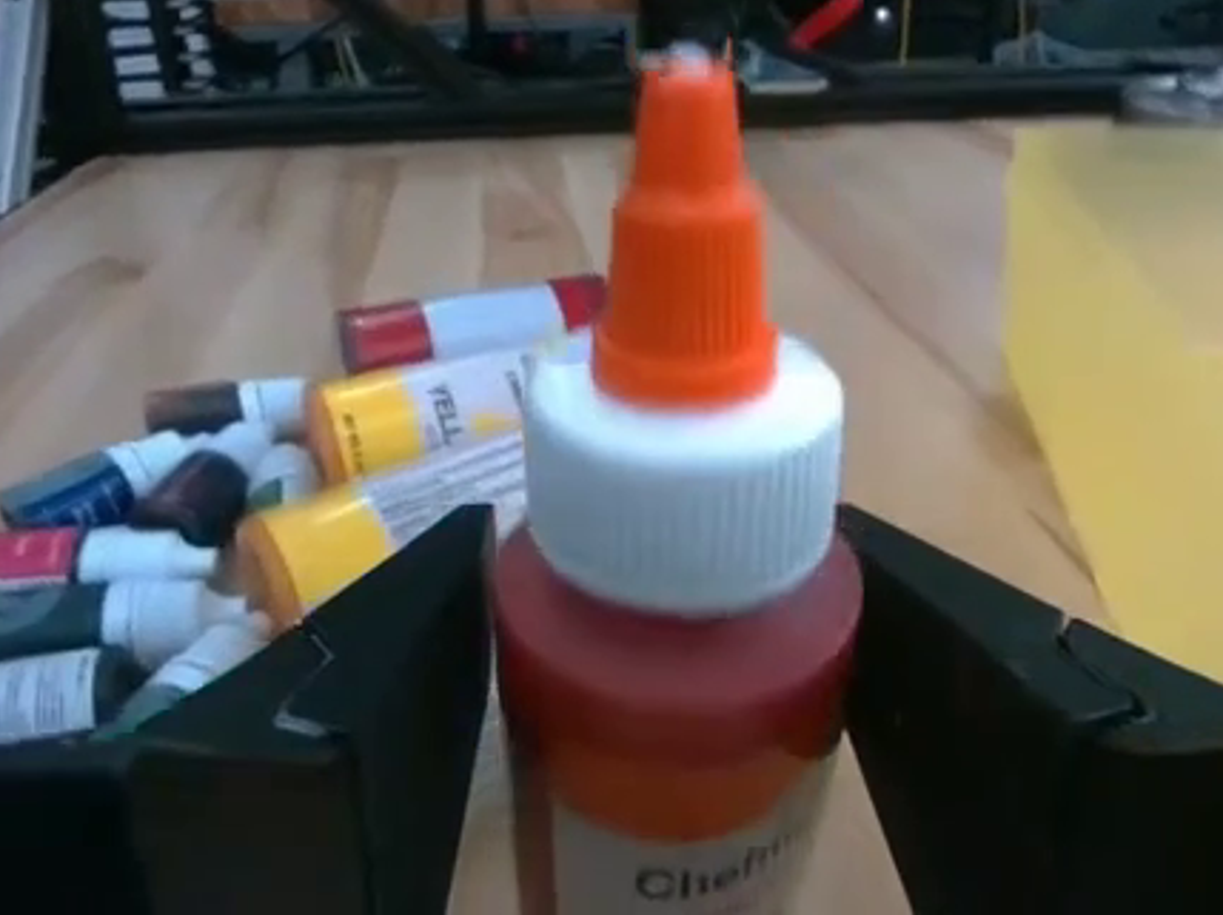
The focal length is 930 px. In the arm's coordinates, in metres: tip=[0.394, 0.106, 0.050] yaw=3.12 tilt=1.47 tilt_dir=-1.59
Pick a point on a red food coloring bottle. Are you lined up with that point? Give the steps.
Red food coloring bottle: at (674, 545)
Where the gripper would land, going straight down: (683, 884)
Error right in the image ≈ -0.001 m
Error up in the image ≈ -0.029 m, ignoring height (the point only appears above the landing spot because of the viewpoint)
Image right, in the arm's axes = (cos(yaw), sin(yaw)) = (cos(3.12), sin(3.12)) = (-1.000, 0.022)
Image up, in the arm's axes = (-sin(yaw), cos(yaw)) = (-0.022, -1.000)
Move = error right · image right + error up · image up = -0.001 · (-1.000, 0.022) + (-0.029) · (-0.022, -1.000) = (0.002, 0.029) m
New position = tip + move = (0.394, 0.106) + (0.002, 0.029) = (0.396, 0.135) m
Distance to move = √(0.002² + 0.029²) = 0.029 m
Lined up (within 0.02 m)? 0.029 ≥ 0.02, so no
